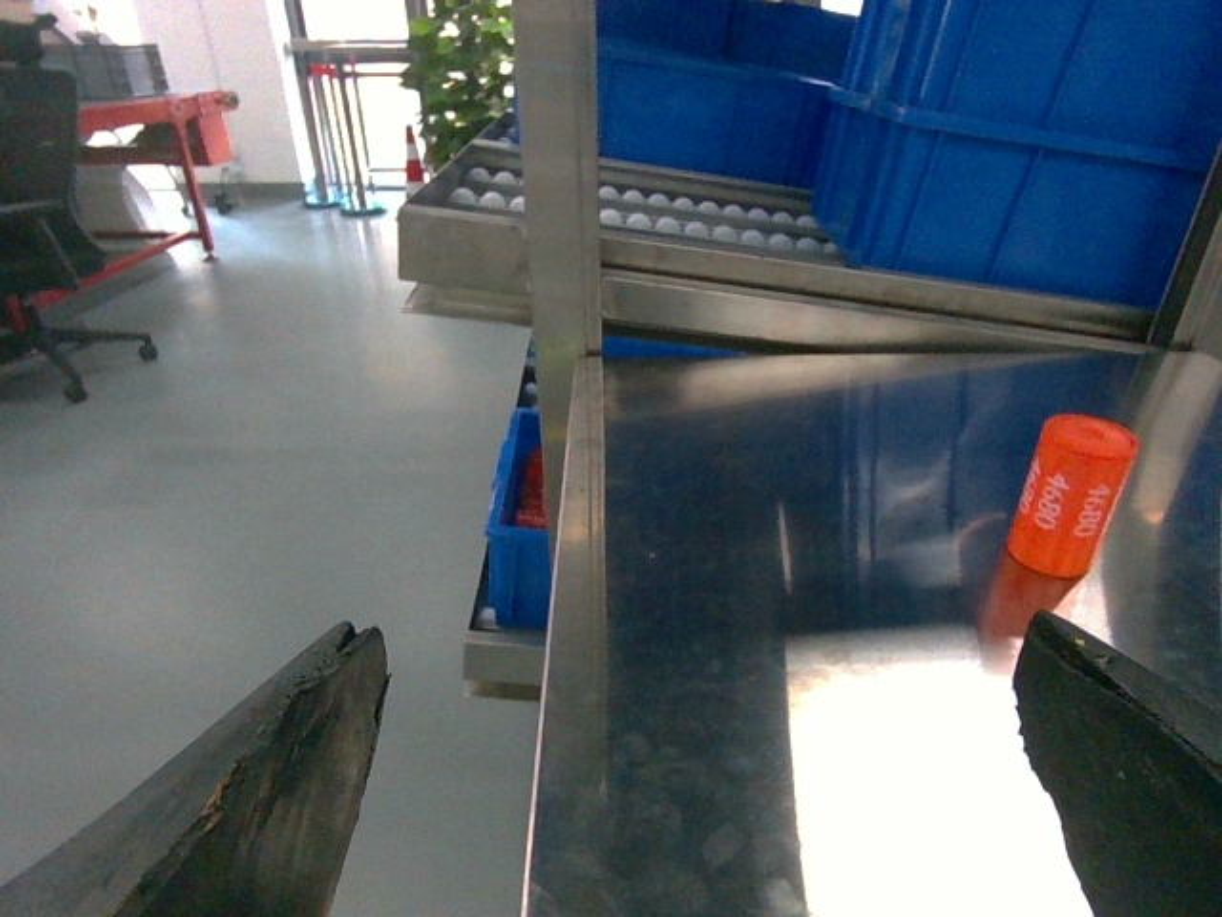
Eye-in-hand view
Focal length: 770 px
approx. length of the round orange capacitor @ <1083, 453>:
9 centimetres
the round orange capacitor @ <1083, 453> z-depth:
40 centimetres
